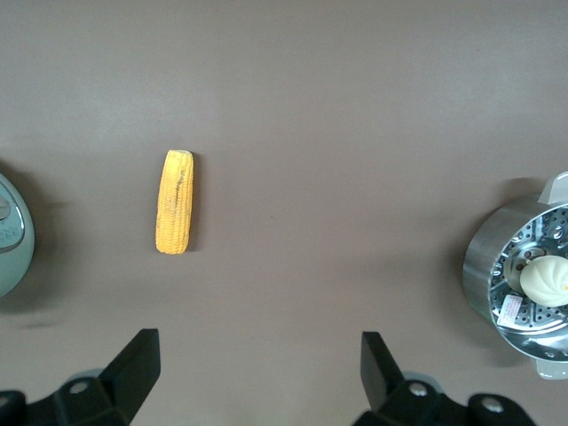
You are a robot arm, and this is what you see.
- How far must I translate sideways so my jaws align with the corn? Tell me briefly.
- Around 0.142 metres left.
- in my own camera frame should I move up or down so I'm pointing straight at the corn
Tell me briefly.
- Needs to go up.
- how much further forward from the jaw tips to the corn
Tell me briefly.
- Looks like 0.334 metres.
